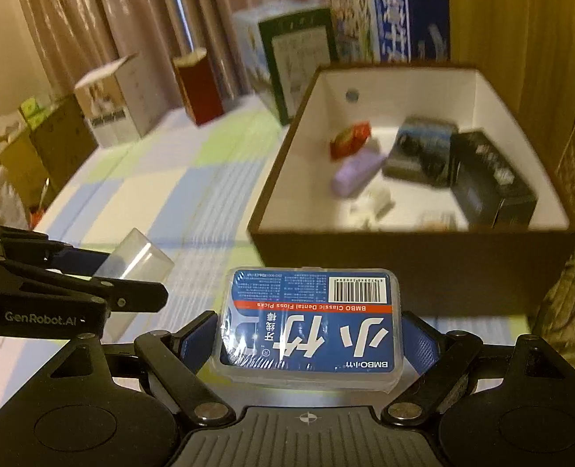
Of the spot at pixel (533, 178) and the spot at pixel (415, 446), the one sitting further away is the spot at pixel (533, 178).
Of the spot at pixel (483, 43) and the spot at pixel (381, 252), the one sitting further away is the spot at pixel (483, 43).
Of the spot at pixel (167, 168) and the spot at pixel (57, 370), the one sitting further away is the spot at pixel (167, 168).
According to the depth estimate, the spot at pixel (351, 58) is 607 mm from the camera.
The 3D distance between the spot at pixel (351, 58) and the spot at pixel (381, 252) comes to 545 mm.
